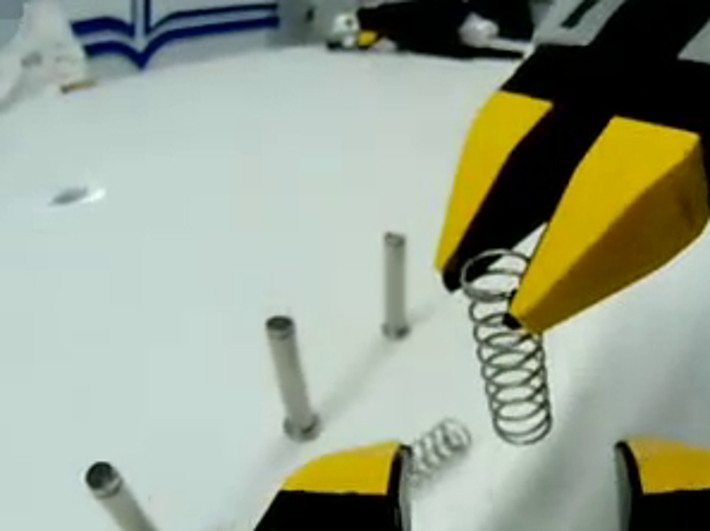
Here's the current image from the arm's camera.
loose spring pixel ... 436,448
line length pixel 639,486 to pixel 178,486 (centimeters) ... 17.8
